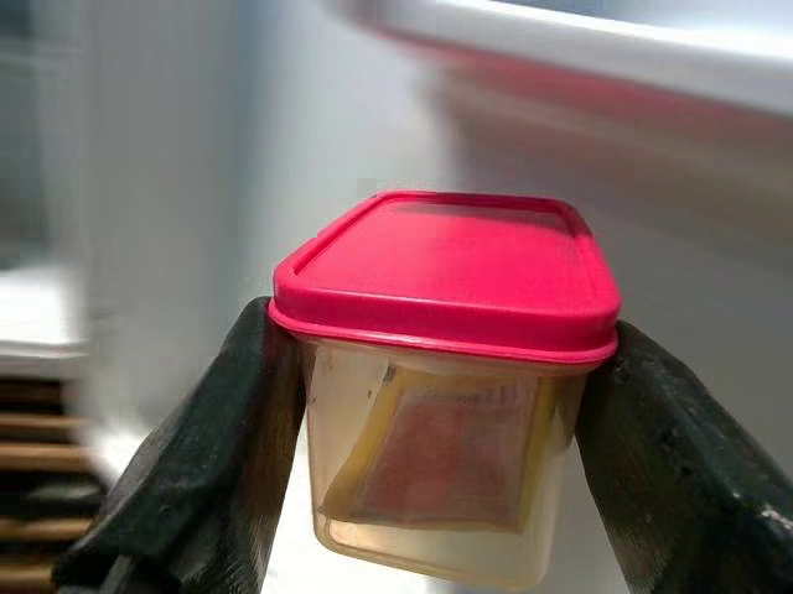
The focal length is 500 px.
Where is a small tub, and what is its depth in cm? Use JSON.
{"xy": [452, 316], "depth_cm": 7.4}
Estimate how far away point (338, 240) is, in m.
0.107
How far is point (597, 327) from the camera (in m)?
0.073
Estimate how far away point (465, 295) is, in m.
0.077
